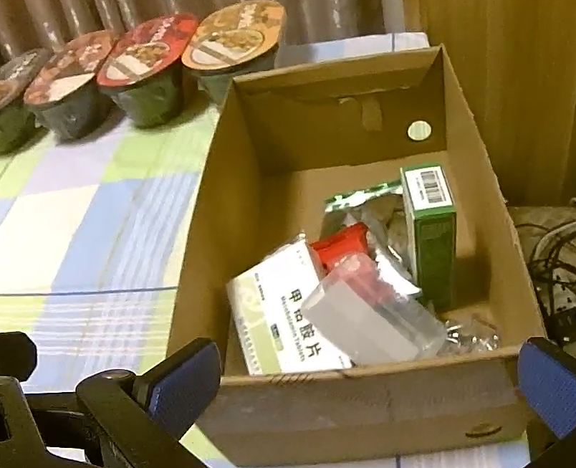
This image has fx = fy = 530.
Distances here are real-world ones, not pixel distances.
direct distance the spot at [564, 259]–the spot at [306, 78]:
19.8 inches
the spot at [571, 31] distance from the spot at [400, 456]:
28.3 inches
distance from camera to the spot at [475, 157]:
15.4 inches
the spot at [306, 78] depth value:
19.9 inches
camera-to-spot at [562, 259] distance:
29.3 inches
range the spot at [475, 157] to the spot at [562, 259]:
18.0 inches
